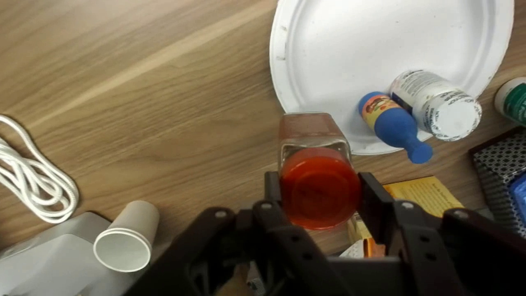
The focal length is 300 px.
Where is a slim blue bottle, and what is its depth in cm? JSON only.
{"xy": [389, 120], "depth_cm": 26.2}
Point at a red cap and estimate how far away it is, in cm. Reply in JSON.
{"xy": [320, 184], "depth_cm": 15.5}
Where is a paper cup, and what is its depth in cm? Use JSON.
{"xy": [123, 243], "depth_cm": 34.7}
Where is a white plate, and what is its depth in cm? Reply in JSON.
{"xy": [346, 42], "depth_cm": 29.4}
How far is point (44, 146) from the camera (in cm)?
34.5
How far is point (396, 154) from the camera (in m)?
0.353
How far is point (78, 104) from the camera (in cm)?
32.2
